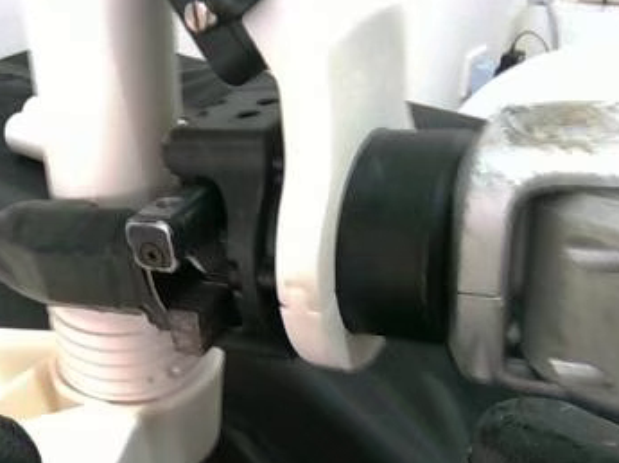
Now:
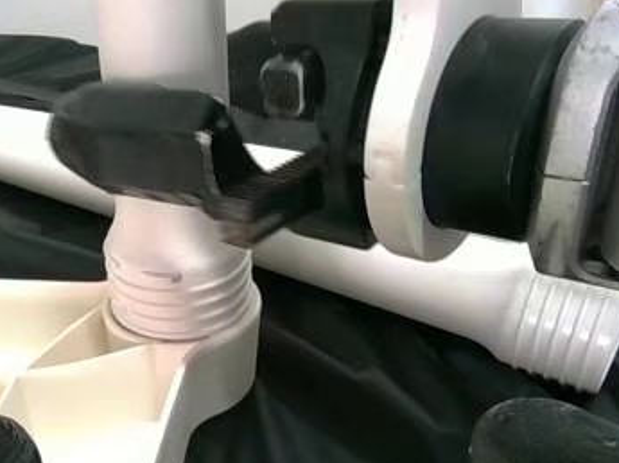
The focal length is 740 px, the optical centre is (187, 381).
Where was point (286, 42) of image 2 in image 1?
moved
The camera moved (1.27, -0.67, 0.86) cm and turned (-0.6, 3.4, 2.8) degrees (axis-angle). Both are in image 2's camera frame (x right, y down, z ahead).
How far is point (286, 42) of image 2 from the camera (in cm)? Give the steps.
Same point in image 1: it moved, so can't triangulate
Depth: about 16.7 cm
